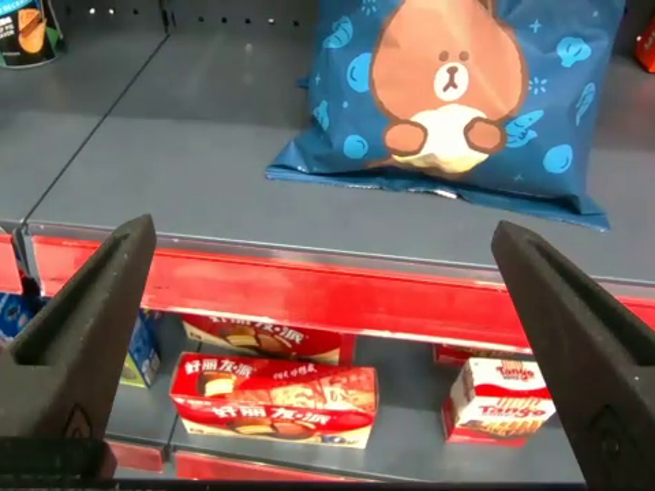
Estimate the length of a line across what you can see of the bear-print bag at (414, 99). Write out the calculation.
True span: about 17.2 cm
Opposite edges: (309, 92), (595, 113)
Span in pixels = sqrt((595 - 309)^2 + (113 - 92)^2) = 287 px
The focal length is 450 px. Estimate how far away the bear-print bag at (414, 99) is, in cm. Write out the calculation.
Distance = focal length * true span / span in pixels = 450 * 17.2 / 287 = 27.0 cm
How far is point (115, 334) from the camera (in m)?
0.10
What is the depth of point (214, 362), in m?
0.56
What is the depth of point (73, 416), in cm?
7.5
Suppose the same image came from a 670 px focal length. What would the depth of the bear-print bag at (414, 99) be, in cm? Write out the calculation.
Distance = focal length * true span / span in pixels = 670 * 17.2 / 287 = 40.2 cm
